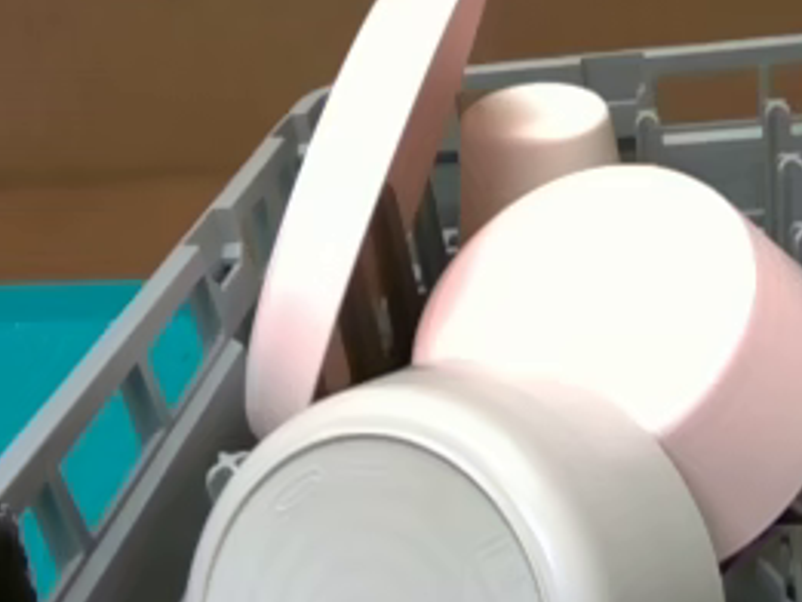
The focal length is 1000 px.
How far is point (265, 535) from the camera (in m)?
0.20
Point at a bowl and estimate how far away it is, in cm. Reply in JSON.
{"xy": [450, 569], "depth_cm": 18.4}
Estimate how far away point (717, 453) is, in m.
0.23
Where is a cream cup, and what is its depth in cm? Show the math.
Location: (542, 139)
Opposite edges: (461, 174), (603, 100)
Apparent span = sqrt((603 - 461)**2 + (174 - 100)**2) = 160 px
True span ~ 6.0 cm
Depth = focal length * true span / apparent span = 1000 * 6.0 / 160 = 37.5 cm
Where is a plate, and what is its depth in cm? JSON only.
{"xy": [357, 170], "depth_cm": 25.6}
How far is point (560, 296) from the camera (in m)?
0.25
